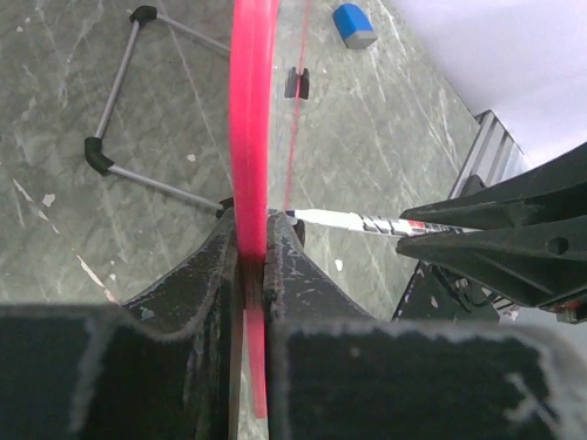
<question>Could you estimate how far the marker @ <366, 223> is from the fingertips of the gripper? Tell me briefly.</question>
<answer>It measures 0.13 metres.</answer>
